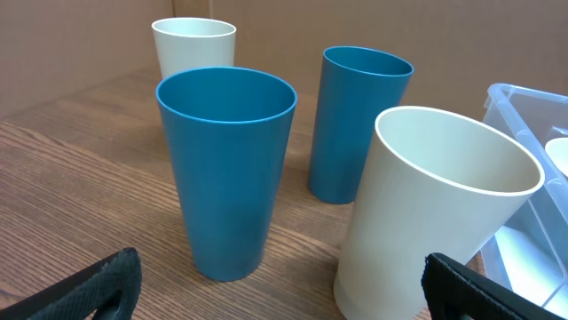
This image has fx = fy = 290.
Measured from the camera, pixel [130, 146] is 15.9 inches away.
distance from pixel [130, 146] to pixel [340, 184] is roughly 11.6 inches
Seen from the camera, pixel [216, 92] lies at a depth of 9.0 inches.
